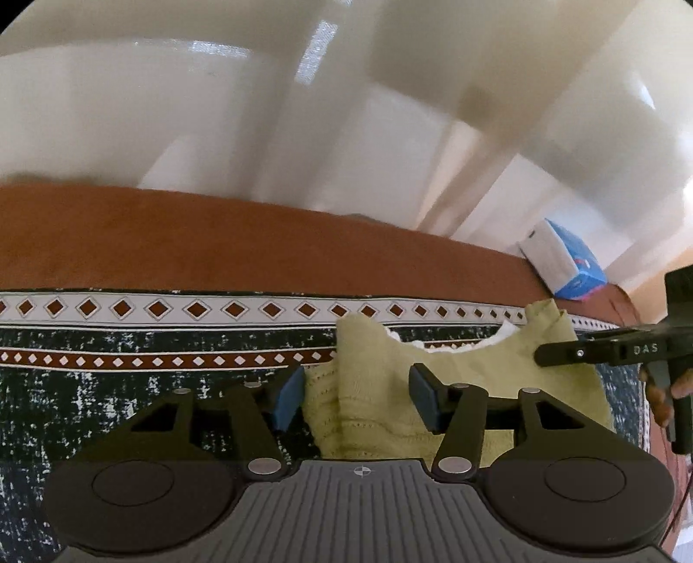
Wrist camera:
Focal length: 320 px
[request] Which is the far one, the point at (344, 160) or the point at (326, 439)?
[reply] the point at (344, 160)
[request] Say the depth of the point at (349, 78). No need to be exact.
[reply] 7 inches
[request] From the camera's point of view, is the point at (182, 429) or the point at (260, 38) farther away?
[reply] the point at (260, 38)
